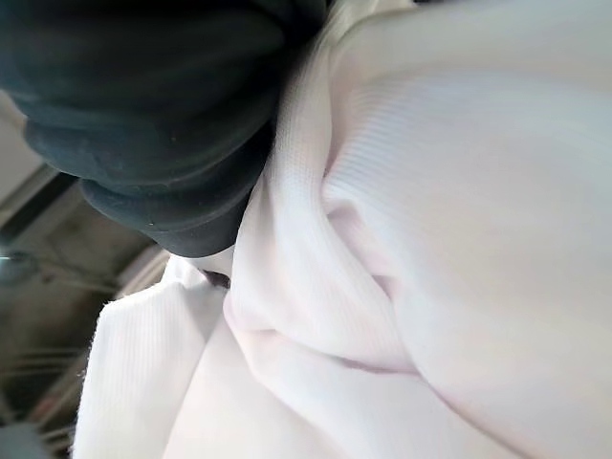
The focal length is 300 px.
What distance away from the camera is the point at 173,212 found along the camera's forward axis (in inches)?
2.60

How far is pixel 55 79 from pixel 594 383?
0.099 meters

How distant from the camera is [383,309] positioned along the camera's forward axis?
0.065 meters

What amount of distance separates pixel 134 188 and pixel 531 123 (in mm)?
76

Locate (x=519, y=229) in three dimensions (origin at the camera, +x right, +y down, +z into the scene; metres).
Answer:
(0.041, -0.003, 0.055)

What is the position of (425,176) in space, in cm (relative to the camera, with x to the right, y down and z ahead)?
(2.4, -1.3, 5.6)

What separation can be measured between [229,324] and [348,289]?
3.8 centimetres

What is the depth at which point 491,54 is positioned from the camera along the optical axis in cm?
5.3

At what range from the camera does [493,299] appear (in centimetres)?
5.7

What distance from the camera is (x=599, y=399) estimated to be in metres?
0.053

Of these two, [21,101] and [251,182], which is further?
[251,182]

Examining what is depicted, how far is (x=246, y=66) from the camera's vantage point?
0.169ft

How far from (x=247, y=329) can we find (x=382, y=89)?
0.063 meters

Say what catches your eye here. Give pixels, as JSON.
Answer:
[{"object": "cloth", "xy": [458, 239]}]

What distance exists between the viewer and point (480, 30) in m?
0.053

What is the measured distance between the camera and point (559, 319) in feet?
0.174
